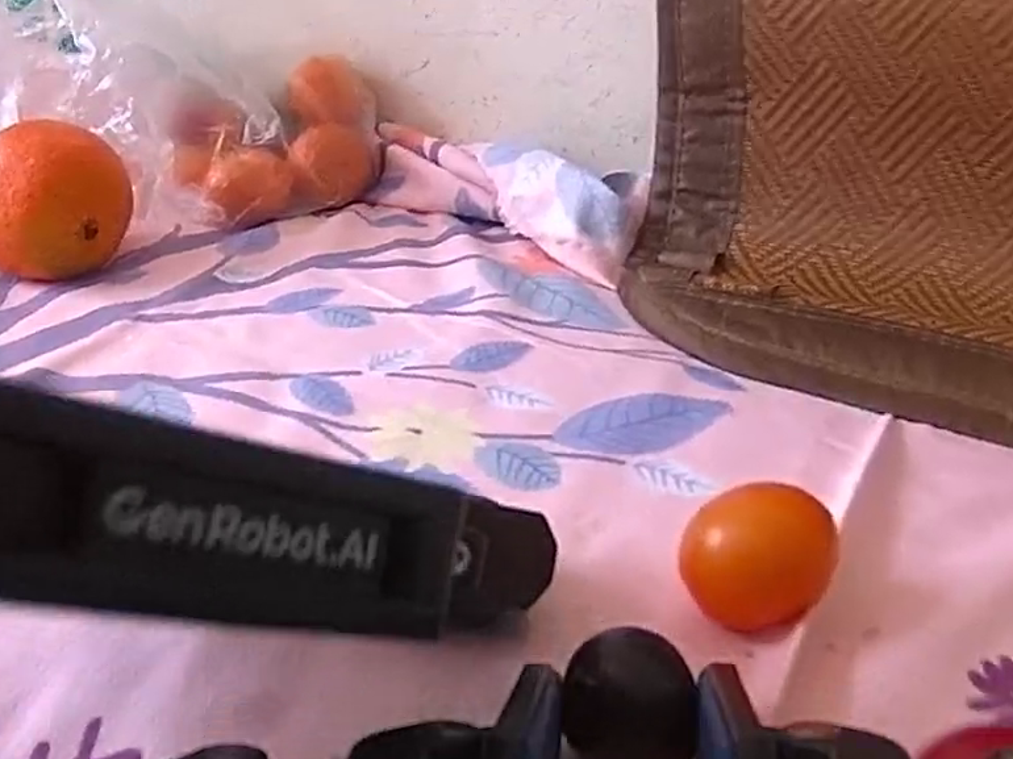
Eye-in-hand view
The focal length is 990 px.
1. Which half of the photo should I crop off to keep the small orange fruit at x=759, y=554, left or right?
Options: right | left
left
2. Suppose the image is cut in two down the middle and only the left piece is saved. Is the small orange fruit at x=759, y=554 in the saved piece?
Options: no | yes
no
